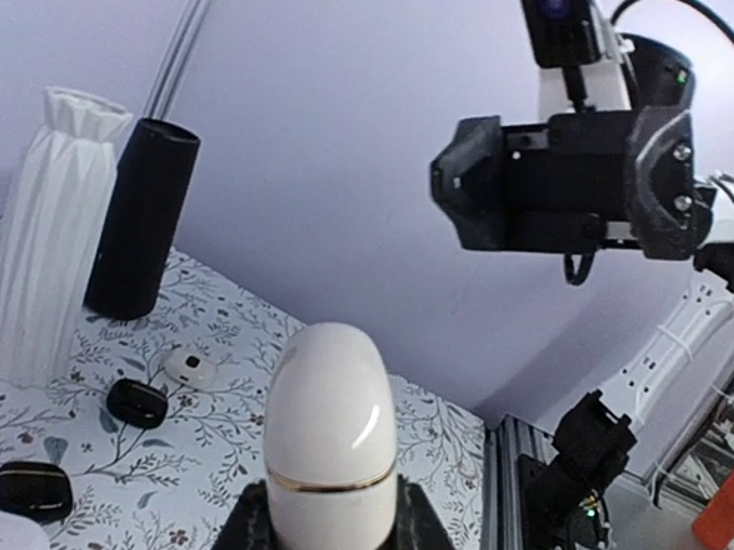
To grasp the lid at (329, 406), what opening width is needed? Round it.
=> 2 centimeters
Which sits in front relative to the camera, the lid at (329, 406) or the black pod at (135, 402)?
=> the lid
